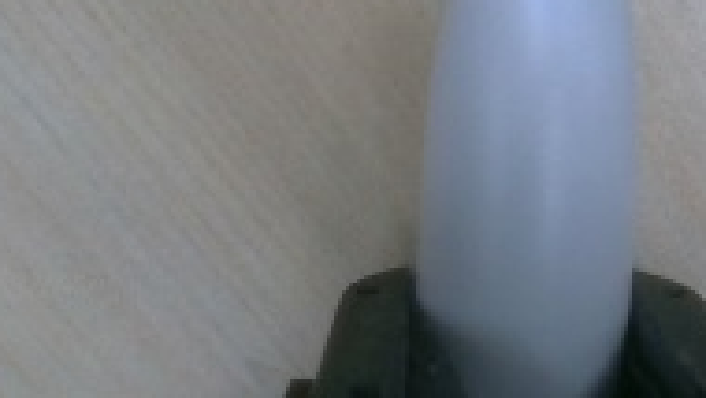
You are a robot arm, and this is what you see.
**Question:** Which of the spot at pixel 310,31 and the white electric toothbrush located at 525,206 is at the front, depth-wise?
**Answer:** the white electric toothbrush located at 525,206

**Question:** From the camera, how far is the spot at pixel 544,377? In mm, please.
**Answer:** 81mm

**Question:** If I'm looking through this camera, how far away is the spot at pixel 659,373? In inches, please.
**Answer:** 3.1in

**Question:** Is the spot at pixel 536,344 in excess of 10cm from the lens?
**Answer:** no

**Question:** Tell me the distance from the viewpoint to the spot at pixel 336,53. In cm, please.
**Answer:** 10.9cm

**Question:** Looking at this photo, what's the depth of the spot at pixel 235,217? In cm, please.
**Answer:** 11.5cm

